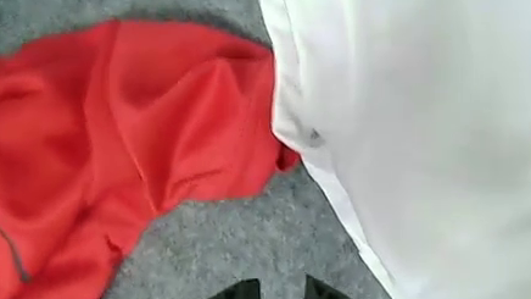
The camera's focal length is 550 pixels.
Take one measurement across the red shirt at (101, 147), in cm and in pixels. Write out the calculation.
Physical size ≈ 11.1 cm
Edge pixels: (101, 23), (101, 297)
Apparent size = 297 − 23 = 274 px
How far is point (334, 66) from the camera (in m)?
0.223
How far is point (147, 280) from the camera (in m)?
0.237
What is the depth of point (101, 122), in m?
0.188
